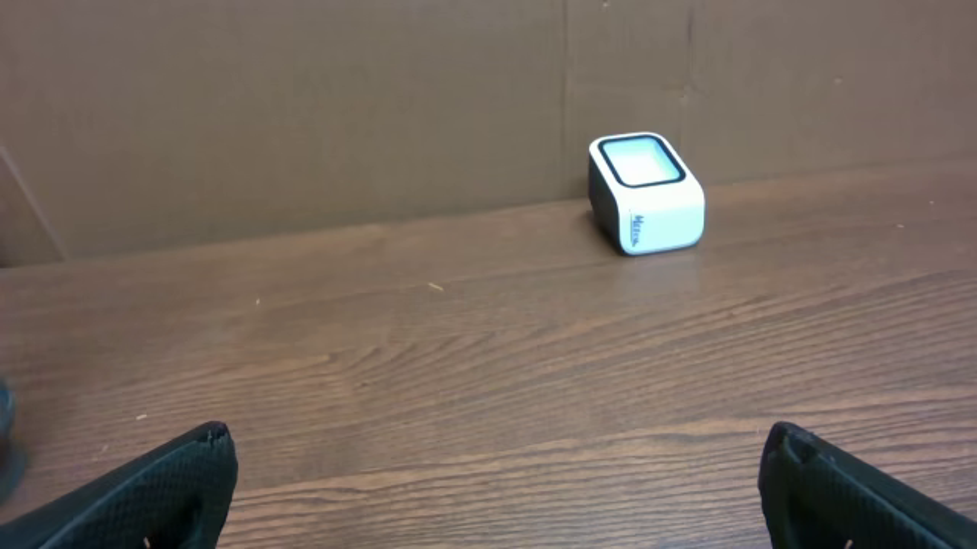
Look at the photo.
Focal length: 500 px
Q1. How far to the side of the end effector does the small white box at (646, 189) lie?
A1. 15.1 centimetres right

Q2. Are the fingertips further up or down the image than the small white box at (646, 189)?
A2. down

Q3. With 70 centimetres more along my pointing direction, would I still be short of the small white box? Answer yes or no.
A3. no

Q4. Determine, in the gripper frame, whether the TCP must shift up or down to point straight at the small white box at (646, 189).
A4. down

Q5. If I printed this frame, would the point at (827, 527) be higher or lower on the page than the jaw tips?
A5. lower

